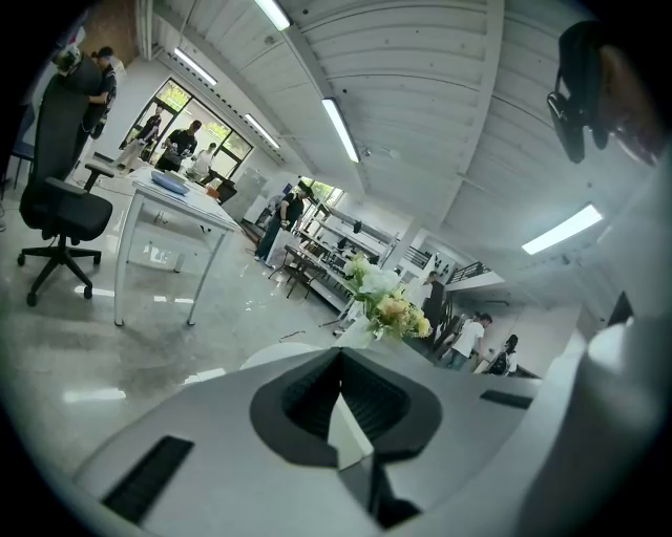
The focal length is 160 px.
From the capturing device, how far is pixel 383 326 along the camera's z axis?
35.9 cm

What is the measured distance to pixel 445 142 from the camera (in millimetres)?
1373

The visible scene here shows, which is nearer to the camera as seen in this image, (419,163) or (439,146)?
(439,146)

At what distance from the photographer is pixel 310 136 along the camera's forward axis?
2.85 m

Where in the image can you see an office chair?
(63, 200)

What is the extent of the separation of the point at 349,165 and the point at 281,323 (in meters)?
3.46

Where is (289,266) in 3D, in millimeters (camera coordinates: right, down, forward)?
(-828, -45, 2743)

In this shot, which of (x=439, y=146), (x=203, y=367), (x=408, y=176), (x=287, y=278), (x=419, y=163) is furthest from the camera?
(x=287, y=278)

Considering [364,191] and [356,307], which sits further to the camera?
[364,191]

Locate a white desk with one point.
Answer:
(168,205)

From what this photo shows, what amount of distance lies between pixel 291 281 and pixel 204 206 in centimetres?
245.6

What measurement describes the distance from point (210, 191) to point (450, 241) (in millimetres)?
4056

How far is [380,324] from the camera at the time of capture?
1.173 ft

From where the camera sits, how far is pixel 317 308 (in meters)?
2.66

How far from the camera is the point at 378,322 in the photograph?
0.36 m

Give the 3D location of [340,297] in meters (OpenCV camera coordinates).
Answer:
(0.108, 0.619, 3.442)

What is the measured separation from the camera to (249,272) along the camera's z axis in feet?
7.54

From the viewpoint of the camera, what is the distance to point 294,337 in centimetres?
157.7

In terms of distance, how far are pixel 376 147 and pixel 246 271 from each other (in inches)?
115.92
